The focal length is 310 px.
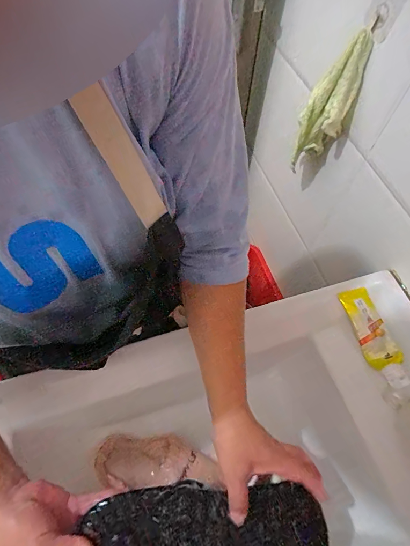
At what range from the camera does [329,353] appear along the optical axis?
0.495 m

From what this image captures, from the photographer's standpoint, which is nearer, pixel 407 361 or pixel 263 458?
pixel 263 458

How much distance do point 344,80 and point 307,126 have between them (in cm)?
9.2

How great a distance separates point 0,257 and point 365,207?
58.7 centimetres

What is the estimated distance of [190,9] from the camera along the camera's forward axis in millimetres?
183

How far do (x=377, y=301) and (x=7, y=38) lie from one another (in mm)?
556

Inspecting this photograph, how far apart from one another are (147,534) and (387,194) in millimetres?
581

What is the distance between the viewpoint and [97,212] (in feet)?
0.735

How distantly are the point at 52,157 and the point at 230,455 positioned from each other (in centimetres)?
33.6

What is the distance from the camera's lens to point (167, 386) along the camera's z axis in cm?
51.7

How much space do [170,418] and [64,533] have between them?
223 mm

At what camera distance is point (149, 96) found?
20.1 centimetres

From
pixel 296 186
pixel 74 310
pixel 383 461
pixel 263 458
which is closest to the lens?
pixel 74 310

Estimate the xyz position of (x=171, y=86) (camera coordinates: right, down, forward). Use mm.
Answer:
(-22, -122, 204)

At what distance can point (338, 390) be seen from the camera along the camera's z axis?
47.2 cm

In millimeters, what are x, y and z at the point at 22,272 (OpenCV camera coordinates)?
(-130, -1, 221)

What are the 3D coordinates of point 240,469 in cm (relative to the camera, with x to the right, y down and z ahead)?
(3.9, 21.4, 33.8)

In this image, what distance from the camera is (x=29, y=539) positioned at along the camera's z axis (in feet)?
0.962

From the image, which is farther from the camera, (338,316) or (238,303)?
(338,316)

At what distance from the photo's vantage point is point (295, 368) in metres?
0.516

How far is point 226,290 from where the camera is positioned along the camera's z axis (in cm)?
34.4

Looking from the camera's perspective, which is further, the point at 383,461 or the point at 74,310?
the point at 383,461

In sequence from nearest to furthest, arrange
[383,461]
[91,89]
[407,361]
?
[91,89] < [383,461] < [407,361]
